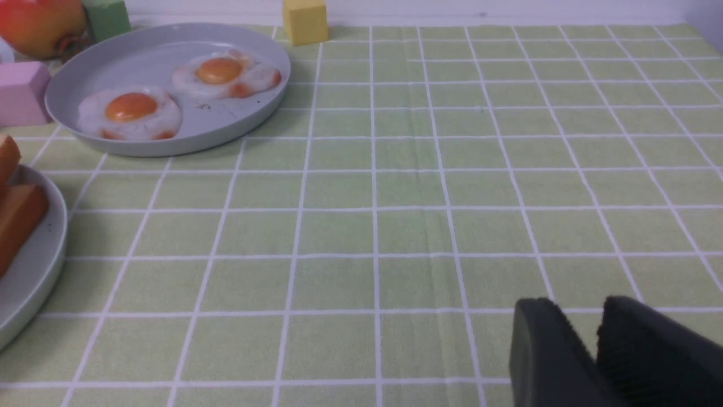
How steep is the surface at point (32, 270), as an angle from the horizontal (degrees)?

~6°

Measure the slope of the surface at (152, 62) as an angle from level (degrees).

~5°

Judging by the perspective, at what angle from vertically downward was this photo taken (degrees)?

~47°

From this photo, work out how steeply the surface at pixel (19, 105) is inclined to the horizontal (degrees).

~89°

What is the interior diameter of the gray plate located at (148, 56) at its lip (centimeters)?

~18 centimetres

